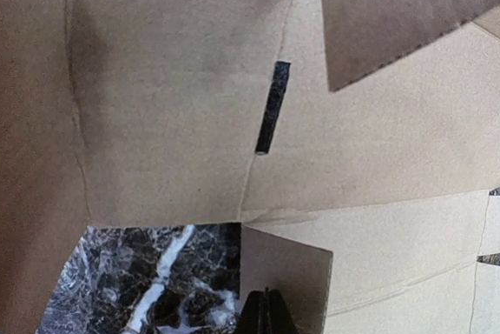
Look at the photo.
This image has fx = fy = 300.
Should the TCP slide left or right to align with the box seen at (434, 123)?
right
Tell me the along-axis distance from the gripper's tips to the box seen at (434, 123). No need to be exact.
around 4cm
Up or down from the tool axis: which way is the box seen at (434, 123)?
up
